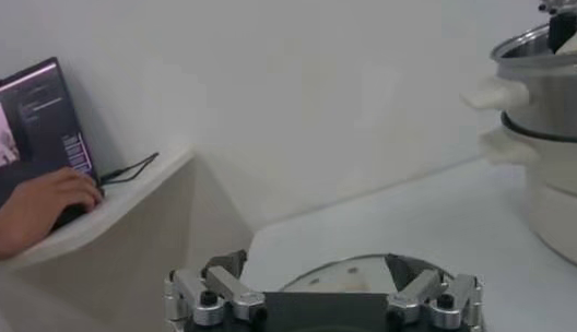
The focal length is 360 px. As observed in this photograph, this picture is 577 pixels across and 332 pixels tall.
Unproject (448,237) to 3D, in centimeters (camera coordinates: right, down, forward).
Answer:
(21.4, 9.6, 46.9)

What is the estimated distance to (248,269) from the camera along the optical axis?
59.3cm

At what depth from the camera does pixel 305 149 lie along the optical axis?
2.226 feet

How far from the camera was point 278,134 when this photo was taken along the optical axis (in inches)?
26.64

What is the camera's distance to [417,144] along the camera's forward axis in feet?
2.130

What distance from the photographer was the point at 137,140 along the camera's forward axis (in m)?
0.715

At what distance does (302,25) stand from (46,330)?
927mm

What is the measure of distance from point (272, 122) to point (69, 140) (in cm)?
37.5

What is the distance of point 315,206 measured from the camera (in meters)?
0.712

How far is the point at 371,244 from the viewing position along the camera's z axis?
0.528 m

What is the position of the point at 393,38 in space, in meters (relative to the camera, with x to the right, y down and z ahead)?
(0.178, -0.213, 0.598)

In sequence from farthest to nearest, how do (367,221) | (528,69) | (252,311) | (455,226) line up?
(367,221), (455,226), (528,69), (252,311)

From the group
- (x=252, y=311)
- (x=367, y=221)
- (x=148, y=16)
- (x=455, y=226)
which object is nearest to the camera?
(x=252, y=311)

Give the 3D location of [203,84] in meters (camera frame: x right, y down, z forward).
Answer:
(-0.154, -0.148, 0.664)

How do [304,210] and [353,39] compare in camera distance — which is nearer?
[353,39]

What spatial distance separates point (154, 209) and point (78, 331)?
408mm

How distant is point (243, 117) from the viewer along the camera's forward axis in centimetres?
67.4

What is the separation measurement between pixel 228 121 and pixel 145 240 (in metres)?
0.324

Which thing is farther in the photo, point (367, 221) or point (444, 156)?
point (444, 156)

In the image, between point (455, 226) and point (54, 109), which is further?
point (54, 109)

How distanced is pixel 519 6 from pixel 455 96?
0.165 m

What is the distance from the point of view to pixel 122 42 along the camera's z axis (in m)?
0.660

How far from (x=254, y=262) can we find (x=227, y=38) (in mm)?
388
